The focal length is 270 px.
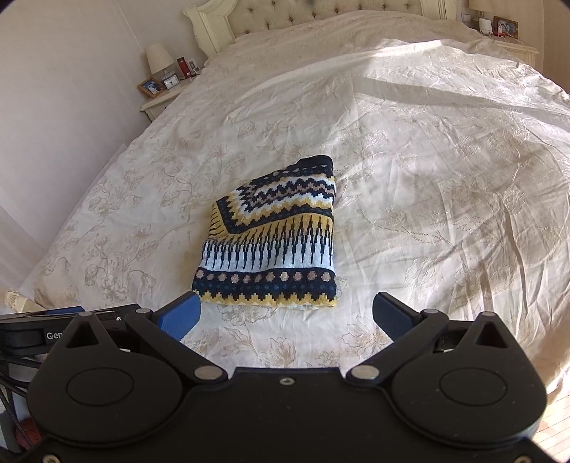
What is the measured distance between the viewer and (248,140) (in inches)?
24.02

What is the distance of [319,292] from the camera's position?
30.0 centimetres

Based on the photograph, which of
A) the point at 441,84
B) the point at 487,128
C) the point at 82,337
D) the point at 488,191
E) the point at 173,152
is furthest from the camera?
the point at 173,152

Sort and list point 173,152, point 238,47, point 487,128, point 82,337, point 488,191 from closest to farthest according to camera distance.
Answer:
point 82,337, point 488,191, point 487,128, point 173,152, point 238,47

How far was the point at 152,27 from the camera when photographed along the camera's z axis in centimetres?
137.5

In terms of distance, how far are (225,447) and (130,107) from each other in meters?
2.13

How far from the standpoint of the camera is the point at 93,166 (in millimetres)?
1286

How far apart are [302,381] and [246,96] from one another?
928 millimetres

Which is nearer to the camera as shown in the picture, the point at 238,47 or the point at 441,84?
the point at 441,84

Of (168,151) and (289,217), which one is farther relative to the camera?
(168,151)

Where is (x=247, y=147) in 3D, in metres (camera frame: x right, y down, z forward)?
(-0.096, -0.202, 0.597)

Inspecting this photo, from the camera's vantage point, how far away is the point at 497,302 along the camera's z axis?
23.9cm

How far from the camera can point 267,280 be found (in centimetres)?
32.2

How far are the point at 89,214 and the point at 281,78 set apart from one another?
0.77 meters

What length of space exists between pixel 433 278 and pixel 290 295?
0.595 ft

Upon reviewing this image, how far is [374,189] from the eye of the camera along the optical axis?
1.354 ft

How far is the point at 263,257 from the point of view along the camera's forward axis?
0.35 m

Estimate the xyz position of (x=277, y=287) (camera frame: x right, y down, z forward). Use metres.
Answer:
(-0.013, 0.066, 0.319)

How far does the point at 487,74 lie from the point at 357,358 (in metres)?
0.91

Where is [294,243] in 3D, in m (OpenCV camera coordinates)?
(0.008, 0.013, 0.337)

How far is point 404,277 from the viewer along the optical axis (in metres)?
0.31

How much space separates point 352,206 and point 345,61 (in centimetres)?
70.6

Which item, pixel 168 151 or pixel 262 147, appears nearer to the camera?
pixel 262 147
